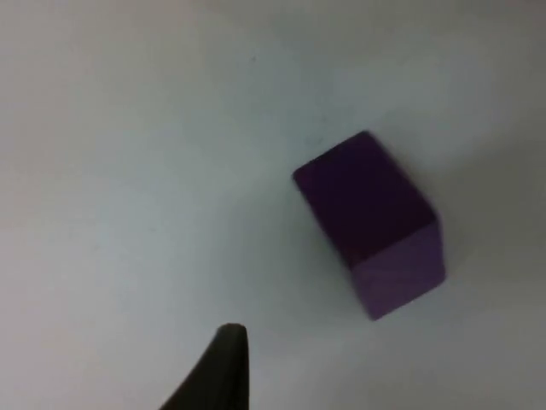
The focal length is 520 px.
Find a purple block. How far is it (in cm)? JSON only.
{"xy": [380, 222], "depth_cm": 15.8}
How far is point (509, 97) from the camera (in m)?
0.183
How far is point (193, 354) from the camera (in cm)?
18.4
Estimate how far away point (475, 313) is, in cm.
19.2
